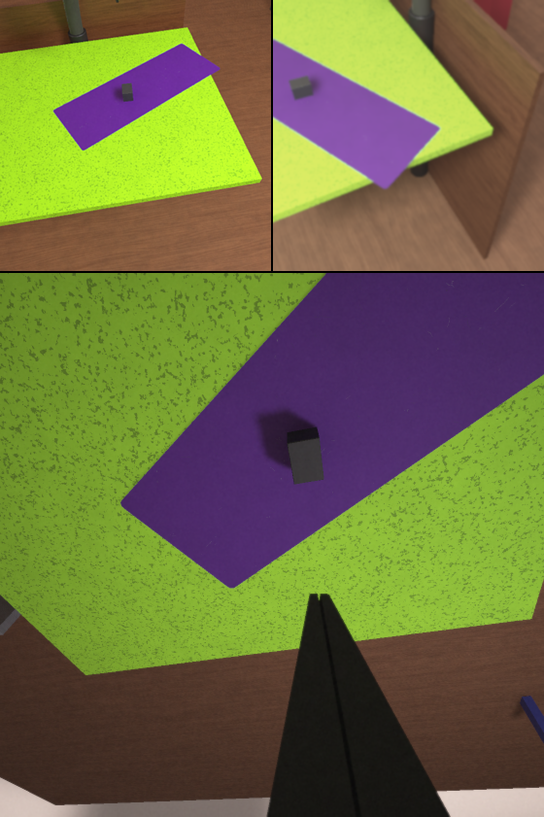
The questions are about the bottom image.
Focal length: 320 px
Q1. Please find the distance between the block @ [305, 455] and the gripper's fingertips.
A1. From the fingertips, the distance to the block @ [305, 455] comes to 29.5 cm.

